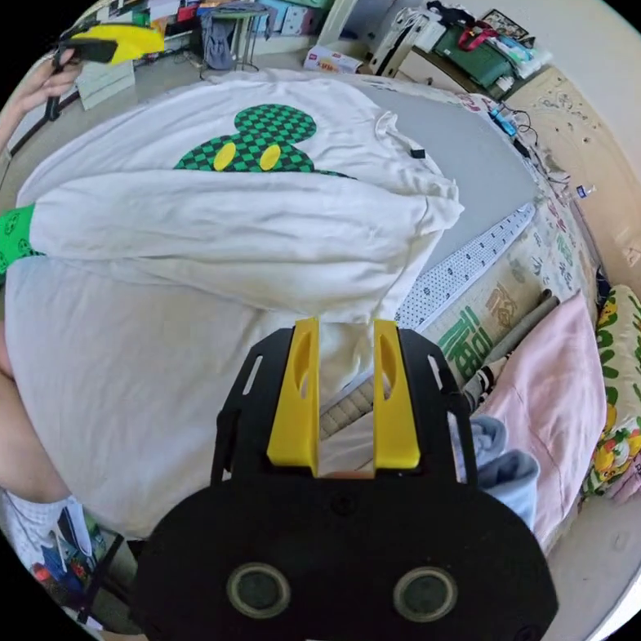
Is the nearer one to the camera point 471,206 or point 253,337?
point 253,337

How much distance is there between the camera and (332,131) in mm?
378

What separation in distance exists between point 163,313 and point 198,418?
0.409ft

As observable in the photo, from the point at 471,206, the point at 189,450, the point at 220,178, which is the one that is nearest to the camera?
the point at 189,450

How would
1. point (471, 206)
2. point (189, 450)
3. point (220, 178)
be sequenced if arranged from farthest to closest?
point (471, 206) → point (220, 178) → point (189, 450)

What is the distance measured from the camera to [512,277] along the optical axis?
0.438 m

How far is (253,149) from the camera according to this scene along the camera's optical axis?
32.2cm

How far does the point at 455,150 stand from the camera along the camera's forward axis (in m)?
0.513

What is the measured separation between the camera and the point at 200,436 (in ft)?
0.718

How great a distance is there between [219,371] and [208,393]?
27 mm

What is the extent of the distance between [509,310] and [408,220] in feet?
1.027

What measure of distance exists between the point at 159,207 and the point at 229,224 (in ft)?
0.377

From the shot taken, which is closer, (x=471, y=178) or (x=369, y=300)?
(x=369, y=300)

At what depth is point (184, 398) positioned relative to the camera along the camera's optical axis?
0.735 ft

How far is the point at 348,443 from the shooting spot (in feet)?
0.832

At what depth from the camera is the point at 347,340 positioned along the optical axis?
10.94 inches

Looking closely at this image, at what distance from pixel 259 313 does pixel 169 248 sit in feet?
0.493

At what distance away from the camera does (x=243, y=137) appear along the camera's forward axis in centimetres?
32.4

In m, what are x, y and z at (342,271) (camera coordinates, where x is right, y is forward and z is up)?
(0.028, 0.300, 0.065)

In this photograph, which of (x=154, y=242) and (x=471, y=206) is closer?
(x=154, y=242)

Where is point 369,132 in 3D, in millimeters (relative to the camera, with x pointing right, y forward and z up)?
(94, 404, 413)

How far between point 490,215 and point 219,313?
656mm

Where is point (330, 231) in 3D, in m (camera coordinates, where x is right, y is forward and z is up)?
(0.012, 0.316, 0.127)
